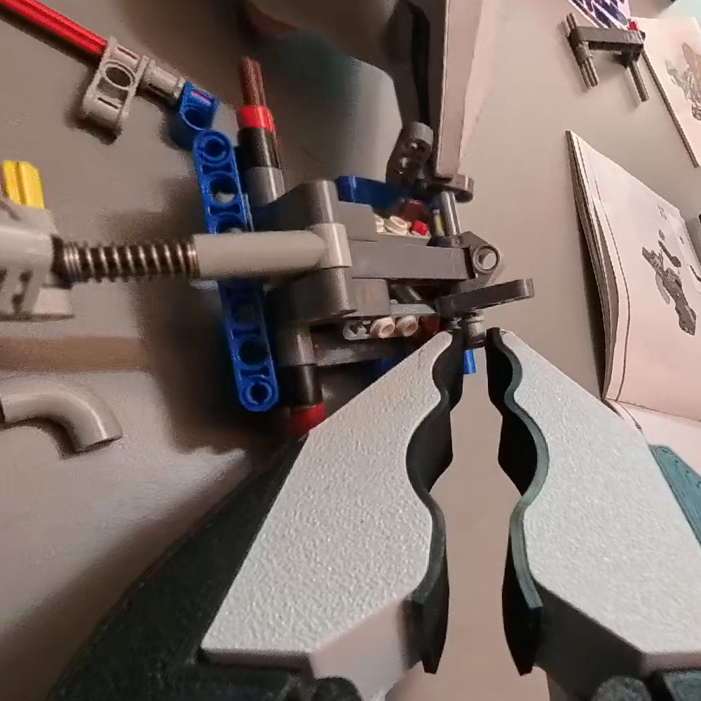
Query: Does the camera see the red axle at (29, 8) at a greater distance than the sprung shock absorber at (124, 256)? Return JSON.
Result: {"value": true}
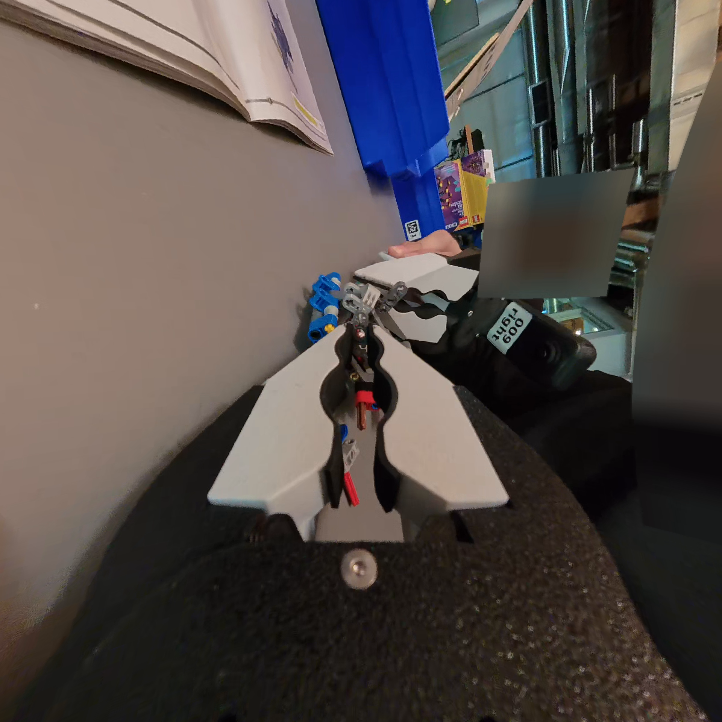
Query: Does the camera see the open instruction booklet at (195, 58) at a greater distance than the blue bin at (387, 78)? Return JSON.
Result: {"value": false}
